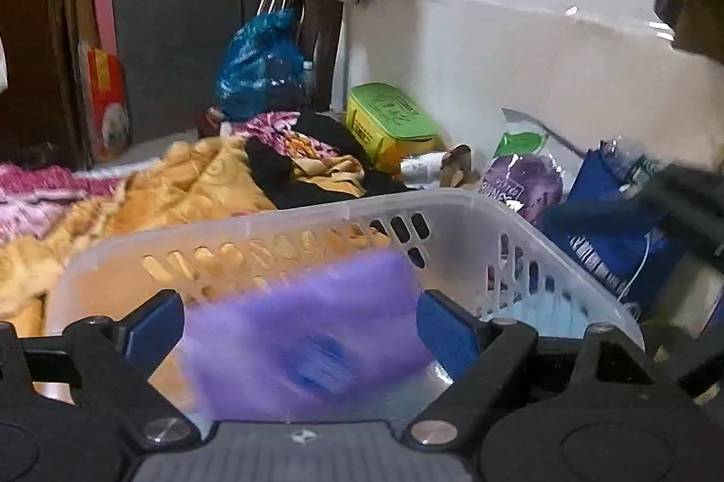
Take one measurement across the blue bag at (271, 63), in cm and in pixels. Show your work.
Real size ≈ 29.7 cm
Edges: (219, 72), (303, 58)
Size in the image = √((303 - 219)² + (72 - 58)²) = 85 px
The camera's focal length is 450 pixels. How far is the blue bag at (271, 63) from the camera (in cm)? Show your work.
Distance from the camera = focal length × real size / size in the image = 450 × 29.7 / 85 = 157.2 cm
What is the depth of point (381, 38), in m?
1.332
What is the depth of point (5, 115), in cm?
185.8
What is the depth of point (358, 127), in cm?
123.0
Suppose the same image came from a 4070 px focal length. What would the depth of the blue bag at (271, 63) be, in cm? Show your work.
Distance from the camera = focal length × real size / size in the image = 4070 × 29.7 / 85 = 1422.1 cm
